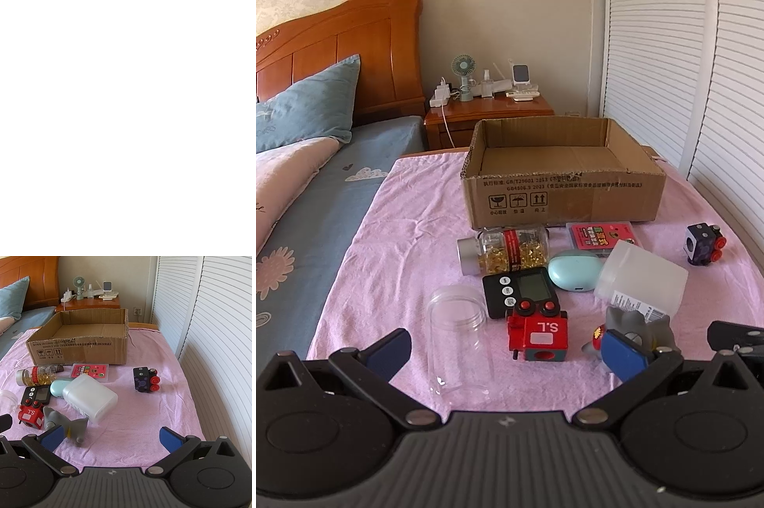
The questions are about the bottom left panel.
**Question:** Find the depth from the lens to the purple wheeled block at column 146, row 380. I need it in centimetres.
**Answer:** about 27.9 centimetres

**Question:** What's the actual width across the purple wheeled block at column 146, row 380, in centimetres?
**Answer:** about 5.0 centimetres

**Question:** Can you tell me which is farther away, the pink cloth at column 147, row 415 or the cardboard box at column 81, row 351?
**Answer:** the cardboard box

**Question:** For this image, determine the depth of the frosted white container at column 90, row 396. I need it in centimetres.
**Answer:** about 24.8 centimetres

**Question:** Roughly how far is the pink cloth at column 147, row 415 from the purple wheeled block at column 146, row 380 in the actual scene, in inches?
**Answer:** about 2.6 inches

